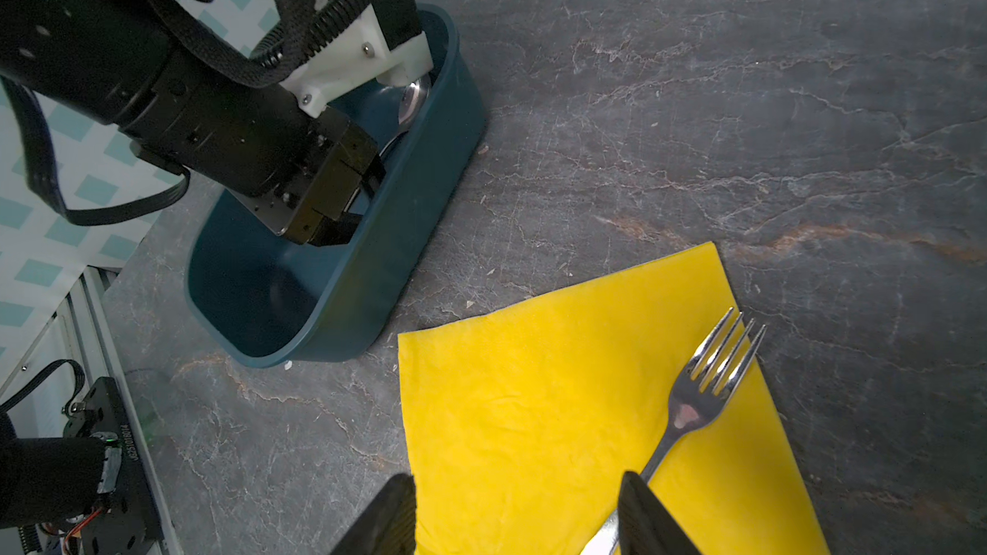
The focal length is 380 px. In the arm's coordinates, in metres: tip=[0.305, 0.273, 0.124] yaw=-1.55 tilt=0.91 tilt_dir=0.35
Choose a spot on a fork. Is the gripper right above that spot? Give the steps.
Fork: pixel (678, 418)
Going straight down, the gripper lands at: (595, 471)
Offset right in the picture ≈ 0.043 m
Offset up in the picture ≈ 0.023 m
Picture right, in the arm's axes = (cos(yaw), sin(yaw)) = (cos(-1.55), sin(-1.55)) = (0.021, -1.000)
Picture up, in the arm's axes = (-sin(yaw), cos(yaw)) = (1.000, 0.021)
Move = offset right × picture right + offset up × picture up = 0.043 × (0.021, -1.000) + 0.023 × (1.000, 0.021) = (0.024, -0.043) m
Goal = tip + move = (0.305, 0.273) + (0.024, -0.043) = (0.329, 0.230) m
Distance to move = √(0.024² + (-0.043)²) = 0.049 m
Lined up (within 0.02 m)? 0.049 ≥ 0.02, so no
